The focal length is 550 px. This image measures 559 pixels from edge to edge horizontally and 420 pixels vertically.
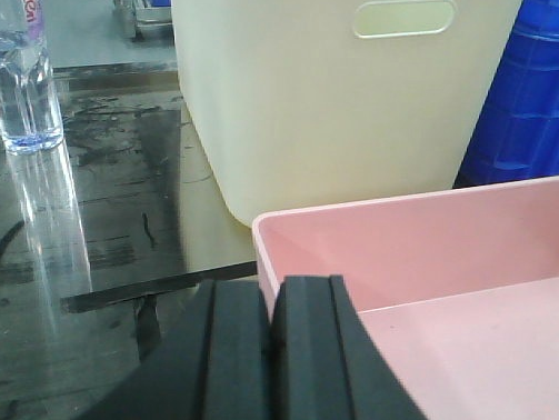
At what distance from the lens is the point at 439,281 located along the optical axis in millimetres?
428

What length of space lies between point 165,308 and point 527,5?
391mm

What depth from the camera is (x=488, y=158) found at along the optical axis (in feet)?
1.849

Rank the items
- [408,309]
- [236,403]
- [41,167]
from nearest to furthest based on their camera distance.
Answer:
[236,403]
[408,309]
[41,167]

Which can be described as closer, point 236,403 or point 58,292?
point 236,403

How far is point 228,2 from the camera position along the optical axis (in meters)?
0.356

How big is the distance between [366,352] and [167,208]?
448 mm

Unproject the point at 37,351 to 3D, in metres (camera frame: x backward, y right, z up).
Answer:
(-0.381, -0.164, -0.095)

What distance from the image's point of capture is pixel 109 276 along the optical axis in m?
0.443

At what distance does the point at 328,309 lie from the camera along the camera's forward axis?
9.8cm

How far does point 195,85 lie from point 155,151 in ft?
0.310

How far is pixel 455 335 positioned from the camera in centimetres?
40.5

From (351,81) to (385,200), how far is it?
0.094 meters

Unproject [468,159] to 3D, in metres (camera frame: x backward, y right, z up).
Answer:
(-0.581, 0.198, 0.053)

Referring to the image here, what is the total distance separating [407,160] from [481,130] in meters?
0.122

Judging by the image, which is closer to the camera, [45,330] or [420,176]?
[45,330]

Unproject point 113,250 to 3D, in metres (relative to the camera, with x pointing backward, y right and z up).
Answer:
(-0.467, -0.139, -0.034)

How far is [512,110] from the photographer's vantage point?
52.7cm

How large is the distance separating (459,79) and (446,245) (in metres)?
0.134

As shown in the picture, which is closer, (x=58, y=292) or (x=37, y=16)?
(x=58, y=292)

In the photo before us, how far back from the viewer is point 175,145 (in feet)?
2.006

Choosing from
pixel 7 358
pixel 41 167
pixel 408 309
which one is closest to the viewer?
pixel 7 358

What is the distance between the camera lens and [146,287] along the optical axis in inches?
17.17
